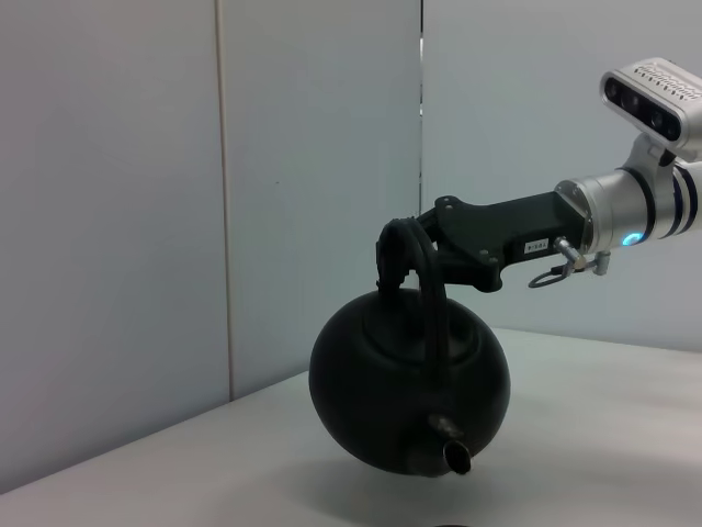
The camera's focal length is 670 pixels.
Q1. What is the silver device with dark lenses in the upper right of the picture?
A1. A camera module

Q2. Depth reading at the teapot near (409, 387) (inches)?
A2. 14.7 in

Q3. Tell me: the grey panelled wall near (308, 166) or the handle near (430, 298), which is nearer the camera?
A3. the handle

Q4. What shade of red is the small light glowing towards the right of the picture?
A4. The small glowing light is blue rather than red.

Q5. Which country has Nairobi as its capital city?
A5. Nairobi is the capital city of Kenya.

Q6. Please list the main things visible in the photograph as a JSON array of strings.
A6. ["black teapot", "robotic arm", "black gripper", "camera module", "white tabletop", "pale wall panels"]

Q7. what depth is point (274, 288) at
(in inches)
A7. 27.7 in

